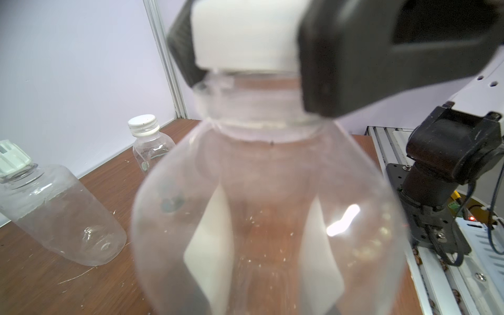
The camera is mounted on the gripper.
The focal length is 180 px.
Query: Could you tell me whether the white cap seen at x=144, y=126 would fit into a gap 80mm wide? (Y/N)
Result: Y.
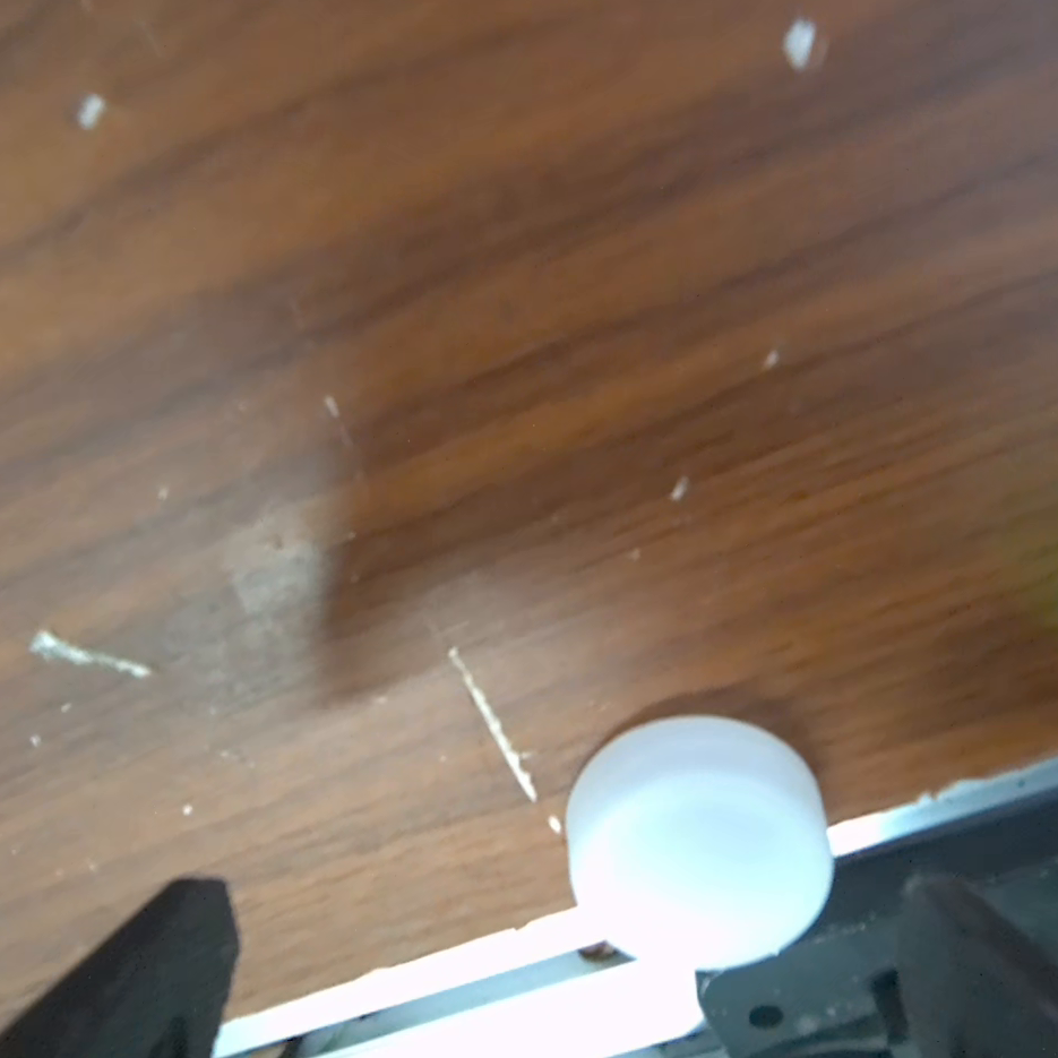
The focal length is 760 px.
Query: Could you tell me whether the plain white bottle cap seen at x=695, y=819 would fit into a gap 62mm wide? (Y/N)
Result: Y.
